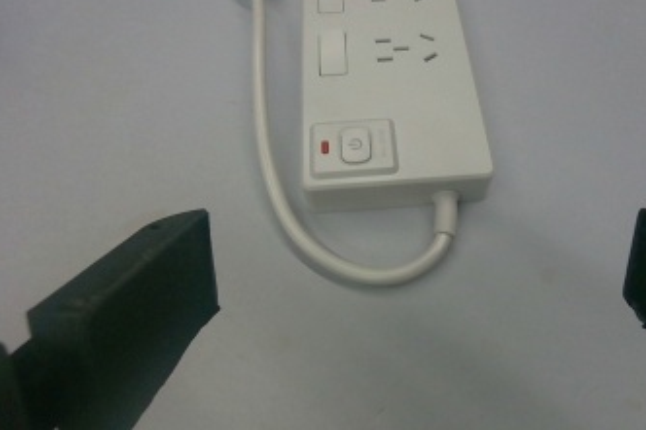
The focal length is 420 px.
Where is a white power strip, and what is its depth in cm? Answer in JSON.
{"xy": [392, 117], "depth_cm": 19.8}
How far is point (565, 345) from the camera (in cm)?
17.5
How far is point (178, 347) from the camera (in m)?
0.077
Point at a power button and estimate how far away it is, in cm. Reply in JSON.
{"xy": [355, 135], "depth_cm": 19.2}
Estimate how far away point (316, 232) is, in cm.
20.0
